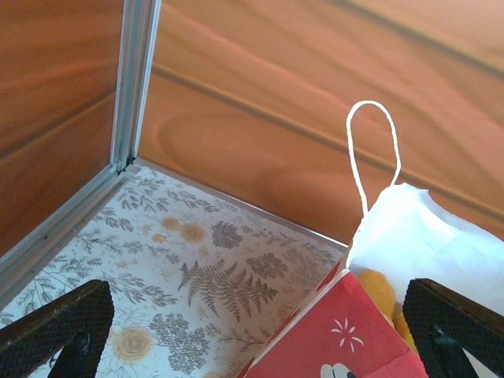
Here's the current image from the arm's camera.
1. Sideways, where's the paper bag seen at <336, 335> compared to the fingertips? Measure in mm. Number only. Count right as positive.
53
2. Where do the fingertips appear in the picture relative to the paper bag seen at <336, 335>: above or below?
Above.
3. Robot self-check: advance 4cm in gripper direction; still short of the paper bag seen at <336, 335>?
Yep.
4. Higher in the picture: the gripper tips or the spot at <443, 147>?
The spot at <443, 147>.
